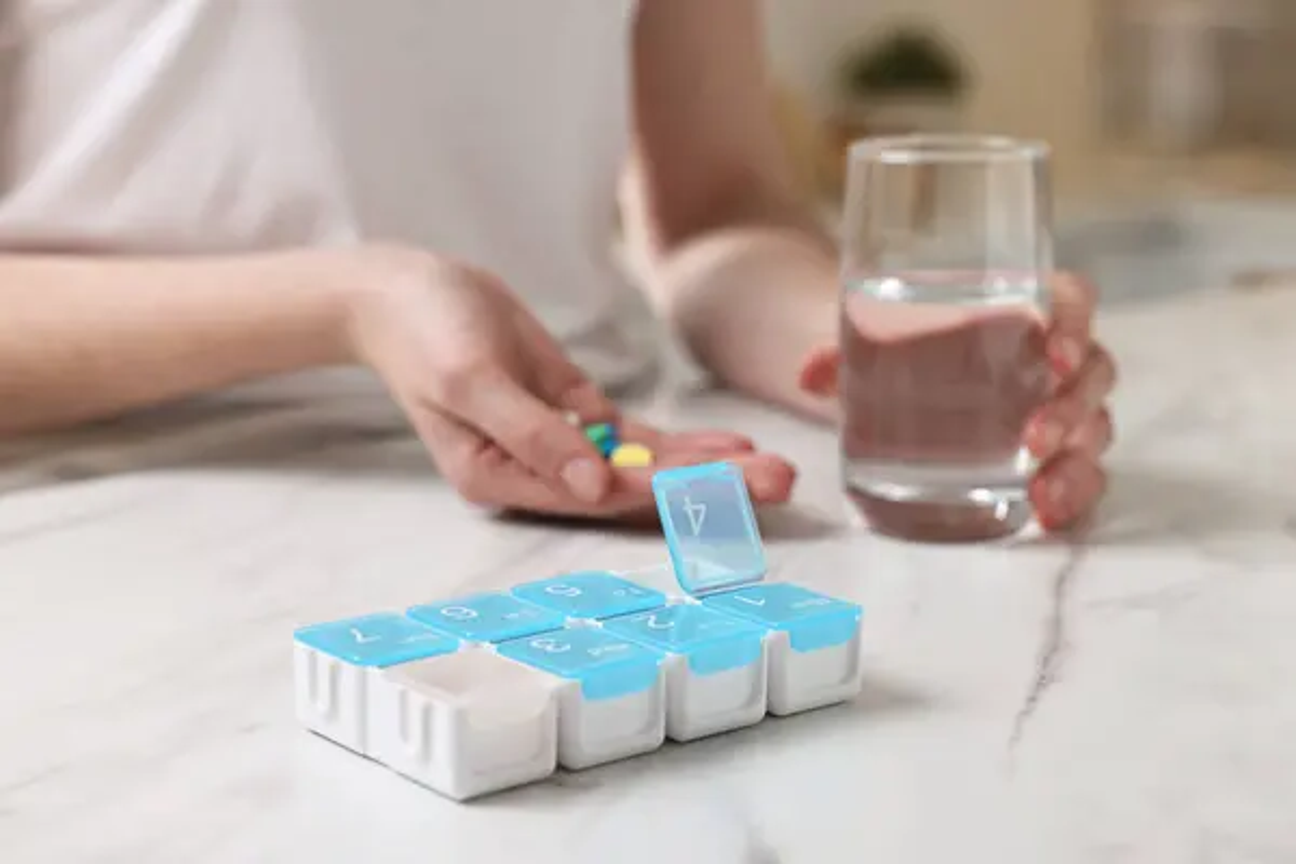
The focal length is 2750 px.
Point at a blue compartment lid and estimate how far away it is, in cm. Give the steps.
Pixel: (590, 659)
Edge pixels: (497, 646), (659, 672)
Size in the image = sqrt((659 - 497)^2 + (672 - 646)^2) = 164 px
Actual size: about 3.7 cm
Depth = focal length * actual size / size in the image = 2750 * 3.7 / 164 = 62.0 cm
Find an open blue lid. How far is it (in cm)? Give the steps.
Pixel: (709, 528)
Edge pixels: (685, 467), (733, 586)
Size in the image = sqrt((733 - 685)^2 + (586 - 467)^2) = 128 px
Actual size: about 3.2 cm
Depth = focal length * actual size / size in the image = 2750 * 3.2 / 128 = 68.8 cm
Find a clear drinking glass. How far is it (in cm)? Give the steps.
Pixel: (945, 331)
Edge pixels: (936, 538), (949, 137)
Size in the image = sqrt((949 - 936)^2 + (538 - 137)^2) = 401 px
Actual size: about 12.1 cm
Depth = focal length * actual size / size in the image = 2750 * 12.1 / 401 = 83.0 cm
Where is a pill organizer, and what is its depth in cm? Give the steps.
Pixel: (584, 657)
Edge pixels: (299, 718), (856, 605)
Size in the image = sqrt((856 - 299)^2 + (718 - 605)^2) = 568 px
Actual size: about 13.1 cm
Depth = focal length * actual size / size in the image = 2750 * 13.1 / 568 = 63.4 cm
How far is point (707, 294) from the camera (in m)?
1.089
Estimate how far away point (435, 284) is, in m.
0.873
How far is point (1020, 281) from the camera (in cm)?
82.6
